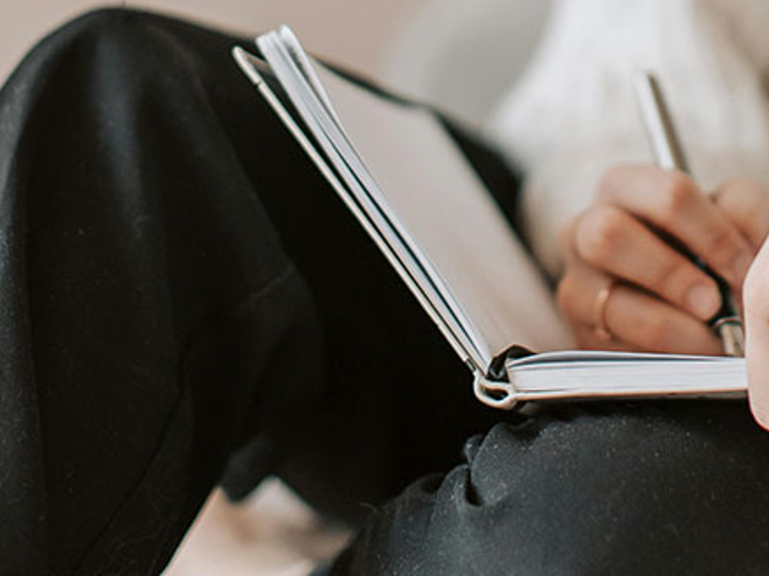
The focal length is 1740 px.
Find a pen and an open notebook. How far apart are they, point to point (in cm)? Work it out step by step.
Pen: at (678, 160), depth ≈ 61.7 cm
Open notebook: at (459, 241), depth ≈ 57.0 cm
Offset across the image ≈ 7.9 cm
Depth offset = 61.7 − 57.0 = 4.7 cm
Distance = √(offset across the image² + depth offset²) = √(7.9² + 4.7²) = 9.2 cm
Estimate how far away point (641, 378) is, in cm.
50.3
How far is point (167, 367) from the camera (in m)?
0.547
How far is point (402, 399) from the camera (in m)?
0.632
